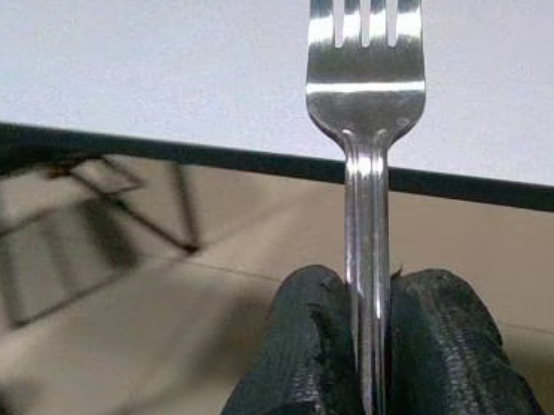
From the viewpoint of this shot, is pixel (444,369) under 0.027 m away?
no

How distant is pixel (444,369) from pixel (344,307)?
approx. 0.023 m

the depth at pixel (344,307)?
approx. 0.085 m

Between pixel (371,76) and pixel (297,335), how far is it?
approx. 0.064 m

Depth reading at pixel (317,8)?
approx. 0.121 m

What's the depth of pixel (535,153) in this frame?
approx. 0.321 m

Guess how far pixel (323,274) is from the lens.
approx. 0.089 m

